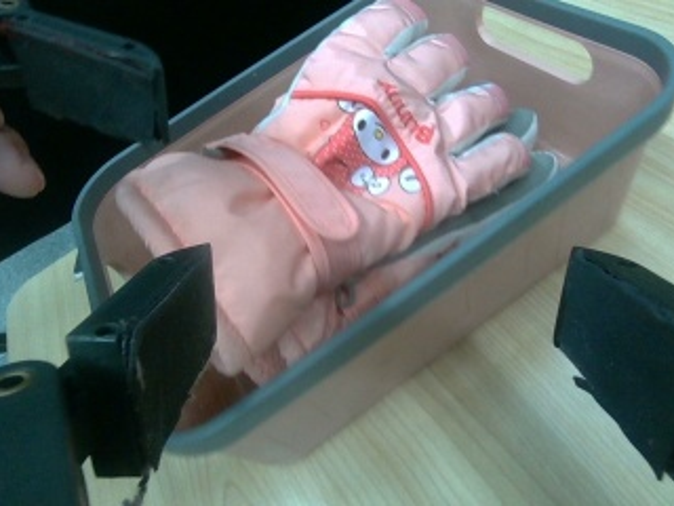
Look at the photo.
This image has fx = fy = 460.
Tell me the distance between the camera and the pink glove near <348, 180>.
188 millimetres

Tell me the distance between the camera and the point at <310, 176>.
169 millimetres

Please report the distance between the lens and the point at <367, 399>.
218 millimetres

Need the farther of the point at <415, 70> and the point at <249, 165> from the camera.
the point at <415, 70>

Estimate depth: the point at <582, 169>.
167 millimetres

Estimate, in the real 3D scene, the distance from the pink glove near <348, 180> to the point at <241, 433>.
104 millimetres

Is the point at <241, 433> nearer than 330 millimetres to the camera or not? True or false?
true

